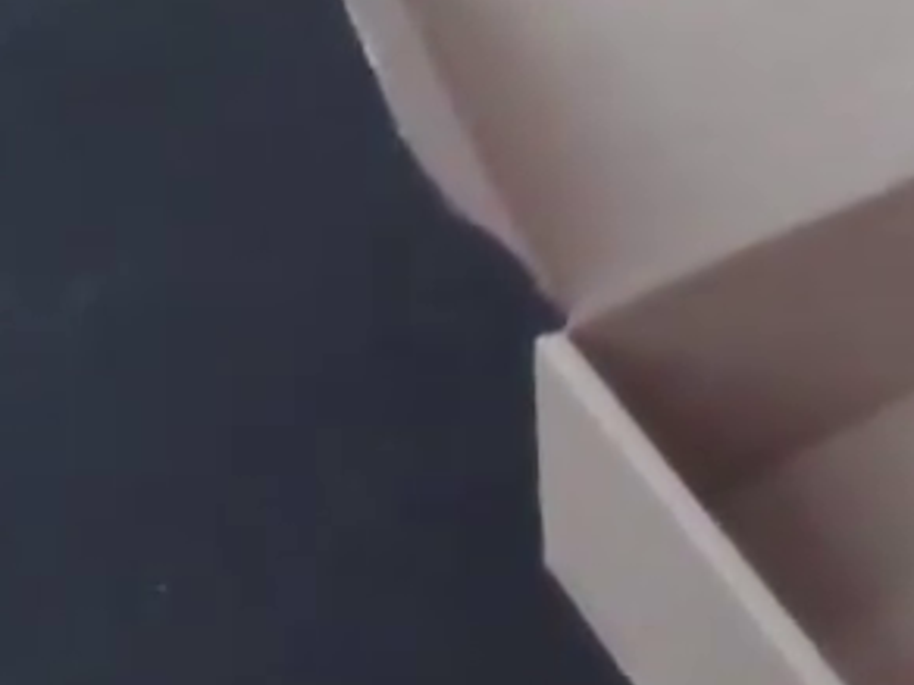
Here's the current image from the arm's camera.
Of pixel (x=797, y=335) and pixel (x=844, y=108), pixel (x=844, y=108) is higher.
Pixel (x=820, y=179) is 9.4 cm above the work surface.
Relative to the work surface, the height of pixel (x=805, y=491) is 0.0 cm.
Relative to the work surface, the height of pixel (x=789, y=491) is 0.0 cm.
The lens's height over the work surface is 36.4 cm.
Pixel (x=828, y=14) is 10.9 cm above the work surface.
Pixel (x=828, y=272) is 7.0 cm above the work surface.
